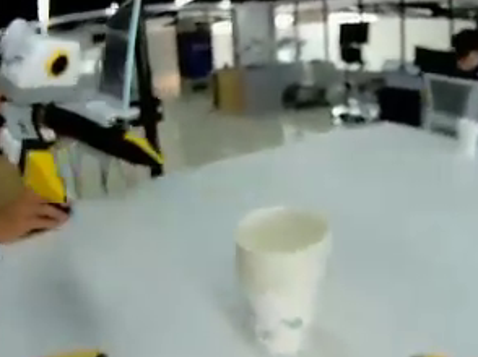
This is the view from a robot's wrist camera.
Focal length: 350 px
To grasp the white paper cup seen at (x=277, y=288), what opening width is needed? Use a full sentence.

The span of the white paper cup seen at (x=277, y=288) from edge to edge is 2.4 in.

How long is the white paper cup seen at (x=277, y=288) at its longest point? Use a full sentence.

Measured end to end, the white paper cup seen at (x=277, y=288) is approximately 4.7 in.

